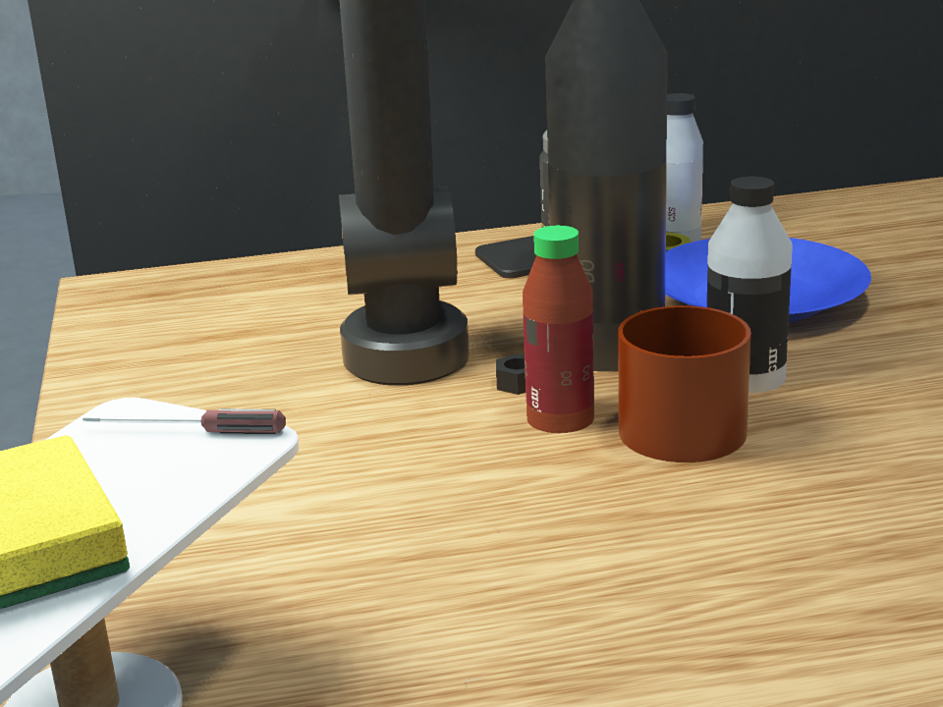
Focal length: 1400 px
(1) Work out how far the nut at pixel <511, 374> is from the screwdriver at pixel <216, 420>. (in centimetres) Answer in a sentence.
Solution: It comes to 33.4 centimetres.
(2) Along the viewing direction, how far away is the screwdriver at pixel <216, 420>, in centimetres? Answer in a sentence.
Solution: Its depth is about 74.4 centimetres.
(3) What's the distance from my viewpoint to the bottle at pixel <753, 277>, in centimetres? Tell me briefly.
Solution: 98.4 centimetres or so.
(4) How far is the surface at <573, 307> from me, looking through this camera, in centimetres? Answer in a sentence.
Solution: It's roughly 94.2 centimetres from the lens.
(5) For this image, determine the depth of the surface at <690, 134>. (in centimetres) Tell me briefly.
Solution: Roughly 126.9 centimetres from the viewpoint.
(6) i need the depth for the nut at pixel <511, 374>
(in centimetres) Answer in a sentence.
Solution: That's 103.4 centimetres.
